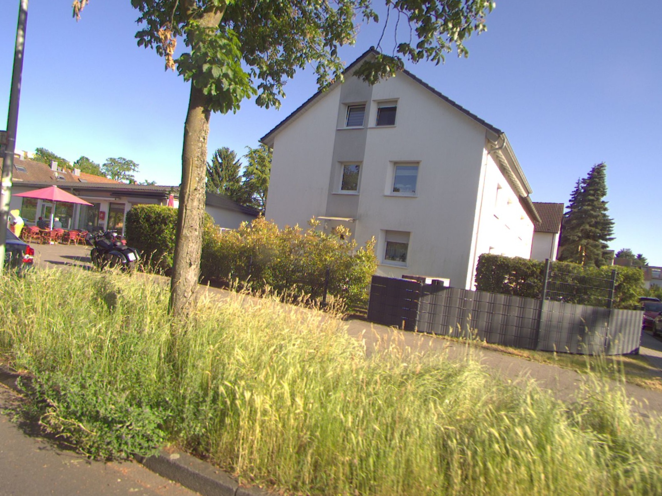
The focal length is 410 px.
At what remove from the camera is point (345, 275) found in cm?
1036

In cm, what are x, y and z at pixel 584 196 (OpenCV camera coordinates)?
(2794, -541, 4637)

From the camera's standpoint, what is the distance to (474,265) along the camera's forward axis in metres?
15.5

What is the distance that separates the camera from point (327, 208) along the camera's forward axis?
60.6 ft

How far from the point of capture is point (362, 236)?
17573mm

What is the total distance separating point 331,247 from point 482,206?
7.58 metres

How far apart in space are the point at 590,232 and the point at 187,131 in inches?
2005

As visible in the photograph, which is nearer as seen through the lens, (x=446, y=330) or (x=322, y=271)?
(x=446, y=330)

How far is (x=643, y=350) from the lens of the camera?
11.8 metres

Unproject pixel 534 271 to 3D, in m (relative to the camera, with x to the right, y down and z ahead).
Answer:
(6.32, 0.71, 12.96)

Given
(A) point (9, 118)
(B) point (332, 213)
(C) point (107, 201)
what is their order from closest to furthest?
(A) point (9, 118)
(B) point (332, 213)
(C) point (107, 201)

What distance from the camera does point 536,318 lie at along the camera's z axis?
340 inches

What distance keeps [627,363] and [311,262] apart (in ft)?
24.1

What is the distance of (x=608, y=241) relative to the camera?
4516 cm

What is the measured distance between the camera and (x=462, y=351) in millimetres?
7556

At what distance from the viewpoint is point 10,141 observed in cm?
608

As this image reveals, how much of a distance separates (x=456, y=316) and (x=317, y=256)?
150 inches

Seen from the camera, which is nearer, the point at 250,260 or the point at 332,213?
the point at 250,260

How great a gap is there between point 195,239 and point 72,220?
25.6m

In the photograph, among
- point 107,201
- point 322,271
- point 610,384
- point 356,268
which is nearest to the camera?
point 610,384

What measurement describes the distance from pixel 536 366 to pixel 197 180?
253 inches

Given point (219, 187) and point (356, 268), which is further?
point (219, 187)

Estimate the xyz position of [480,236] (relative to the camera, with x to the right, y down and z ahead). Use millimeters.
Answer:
(5955, -443, 16514)
